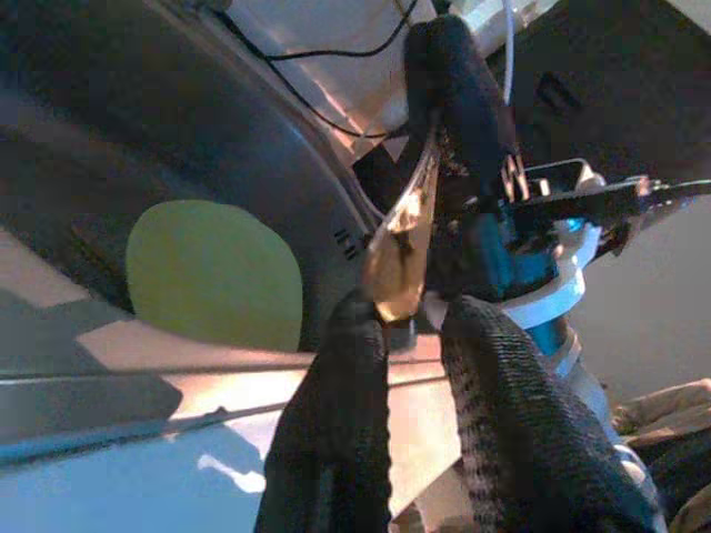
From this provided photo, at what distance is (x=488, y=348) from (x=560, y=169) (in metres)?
0.161

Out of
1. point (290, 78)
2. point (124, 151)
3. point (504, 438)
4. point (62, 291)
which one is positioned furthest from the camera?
point (290, 78)

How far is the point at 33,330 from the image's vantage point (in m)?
0.136

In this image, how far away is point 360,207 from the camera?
57.4 cm

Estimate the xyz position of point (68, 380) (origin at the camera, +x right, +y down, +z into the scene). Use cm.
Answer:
(-8.8, 3.3, 13.6)

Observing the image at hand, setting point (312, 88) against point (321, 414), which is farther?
point (312, 88)

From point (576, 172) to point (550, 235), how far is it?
0.146 ft

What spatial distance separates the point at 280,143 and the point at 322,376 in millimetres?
524

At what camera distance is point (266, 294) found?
0.495 meters

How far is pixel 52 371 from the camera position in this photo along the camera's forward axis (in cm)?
13.4

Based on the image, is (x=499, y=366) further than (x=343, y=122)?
No

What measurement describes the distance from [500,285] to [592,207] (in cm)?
4.5

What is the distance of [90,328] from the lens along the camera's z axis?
15.3 centimetres

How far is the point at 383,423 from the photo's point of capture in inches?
2.64

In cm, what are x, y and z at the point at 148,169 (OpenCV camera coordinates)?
(-23.3, -11.5, 50.0)

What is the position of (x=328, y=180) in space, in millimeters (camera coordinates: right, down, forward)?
(-36, -117, 576)

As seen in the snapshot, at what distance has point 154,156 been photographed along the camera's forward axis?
50.6 cm

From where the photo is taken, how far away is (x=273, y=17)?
0.560 m

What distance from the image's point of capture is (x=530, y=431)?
61mm

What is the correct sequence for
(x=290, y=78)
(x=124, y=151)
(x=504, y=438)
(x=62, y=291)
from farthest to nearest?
(x=290, y=78) > (x=124, y=151) > (x=62, y=291) > (x=504, y=438)

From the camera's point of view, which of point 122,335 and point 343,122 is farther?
point 343,122

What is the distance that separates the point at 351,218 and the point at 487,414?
1.647 ft
